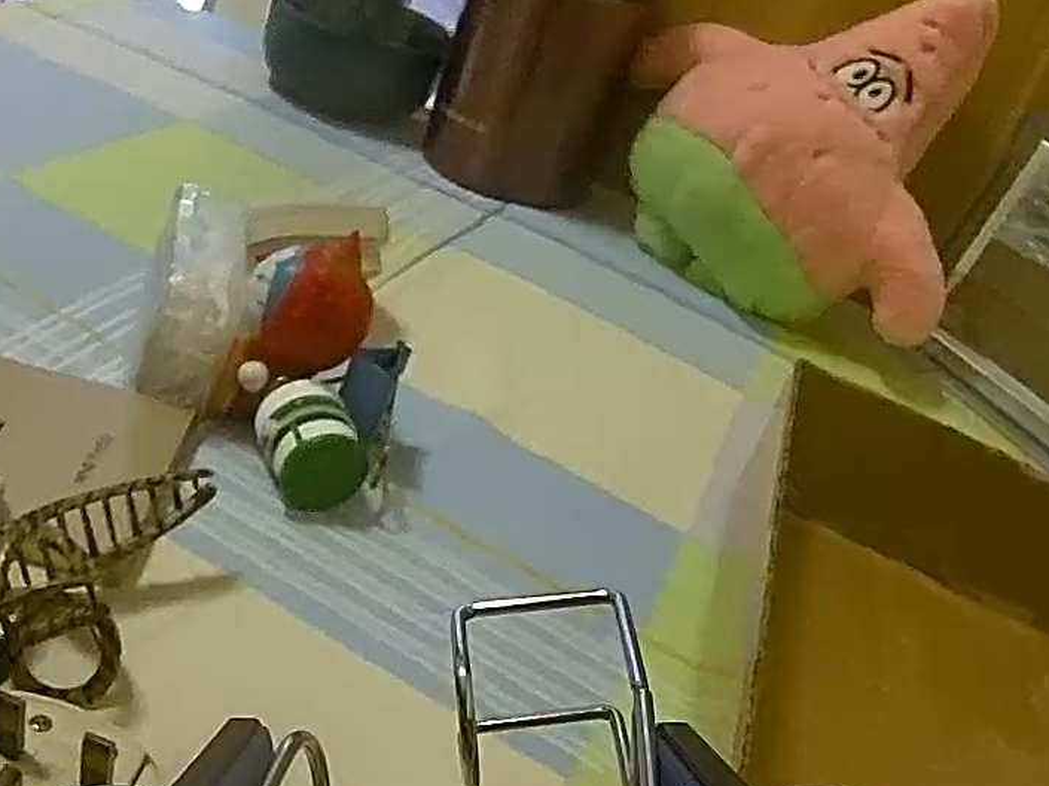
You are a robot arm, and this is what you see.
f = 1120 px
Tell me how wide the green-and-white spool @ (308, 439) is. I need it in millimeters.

I'd estimate 31 millimeters.

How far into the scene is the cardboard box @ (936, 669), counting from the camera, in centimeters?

Roughly 38.9 centimeters.

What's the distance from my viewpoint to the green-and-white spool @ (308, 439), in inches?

It's roughly 13.6 inches from the lens.

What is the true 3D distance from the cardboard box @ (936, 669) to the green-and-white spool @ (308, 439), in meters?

0.245 meters

